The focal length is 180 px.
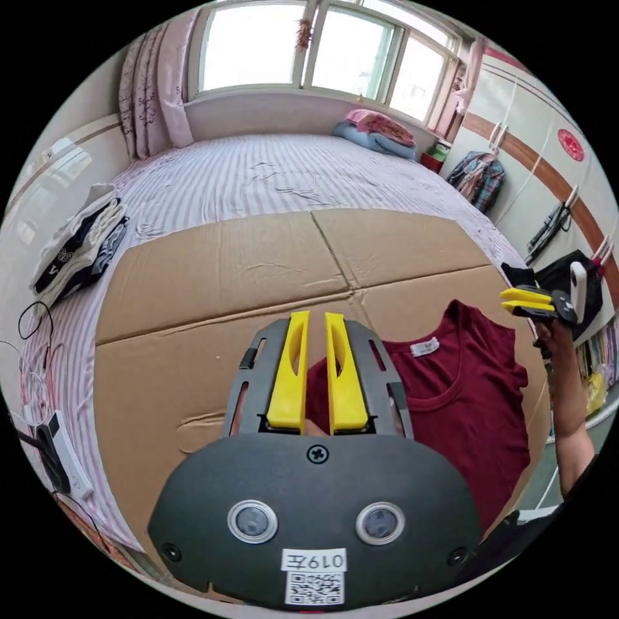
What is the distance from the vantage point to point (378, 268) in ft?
1.424

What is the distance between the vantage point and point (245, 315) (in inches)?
12.93

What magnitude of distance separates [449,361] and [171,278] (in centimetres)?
65.8

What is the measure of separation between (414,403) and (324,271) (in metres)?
0.330

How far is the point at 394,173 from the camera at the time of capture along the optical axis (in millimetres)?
999

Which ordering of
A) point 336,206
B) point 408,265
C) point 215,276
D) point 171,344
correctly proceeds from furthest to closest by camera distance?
point 336,206 → point 408,265 → point 215,276 → point 171,344

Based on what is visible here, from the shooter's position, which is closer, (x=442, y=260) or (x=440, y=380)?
(x=440, y=380)

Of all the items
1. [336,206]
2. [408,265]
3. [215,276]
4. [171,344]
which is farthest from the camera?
[336,206]

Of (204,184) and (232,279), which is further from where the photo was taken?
(204,184)

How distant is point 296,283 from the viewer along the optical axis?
378 mm

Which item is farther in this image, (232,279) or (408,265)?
(408,265)

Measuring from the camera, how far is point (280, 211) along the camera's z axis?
1.765 feet

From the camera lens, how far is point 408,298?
400mm

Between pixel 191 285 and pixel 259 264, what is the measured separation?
159mm

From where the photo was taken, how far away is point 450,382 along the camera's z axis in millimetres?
300

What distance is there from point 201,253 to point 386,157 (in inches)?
72.38

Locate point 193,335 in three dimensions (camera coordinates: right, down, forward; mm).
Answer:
(-217, 39, 293)

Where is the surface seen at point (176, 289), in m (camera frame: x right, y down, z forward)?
(-0.293, -0.054, 0.334)

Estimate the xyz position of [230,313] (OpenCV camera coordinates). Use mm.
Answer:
(-152, -1, 326)

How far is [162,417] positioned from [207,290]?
261 mm

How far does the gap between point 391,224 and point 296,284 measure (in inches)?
17.17

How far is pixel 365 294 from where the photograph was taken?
388mm

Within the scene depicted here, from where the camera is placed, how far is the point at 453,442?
239 mm
